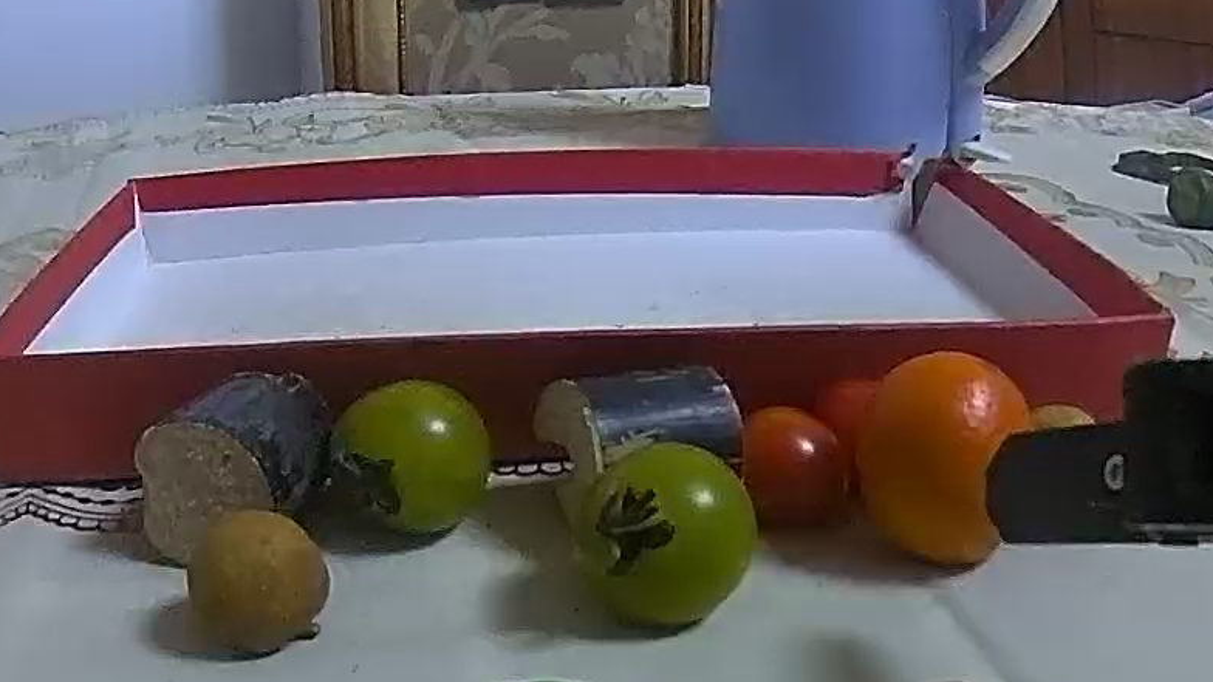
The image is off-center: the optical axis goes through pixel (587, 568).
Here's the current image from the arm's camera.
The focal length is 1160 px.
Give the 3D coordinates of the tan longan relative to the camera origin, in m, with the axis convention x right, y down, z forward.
(-0.051, 0.017, 0.198)
